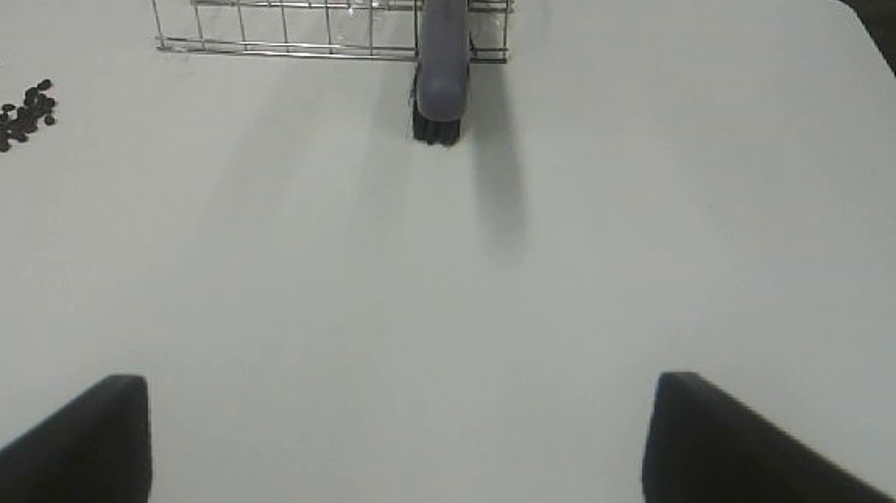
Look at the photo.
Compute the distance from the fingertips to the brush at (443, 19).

Straight-line range from the fingertips to the brush at (443, 19): 0.417 m.

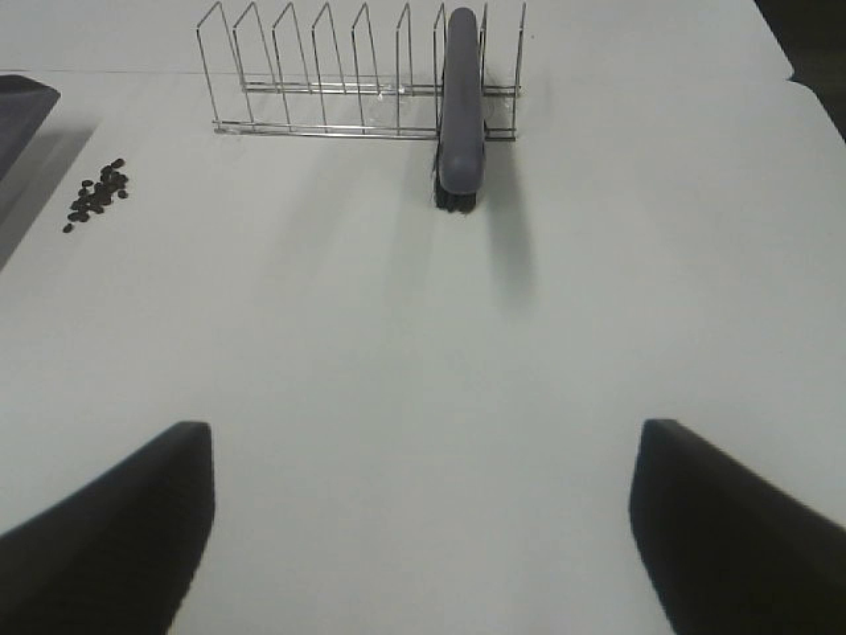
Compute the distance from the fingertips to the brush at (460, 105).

Straight-line range from the fingertips to the brush at (460, 105): 0.414 m.

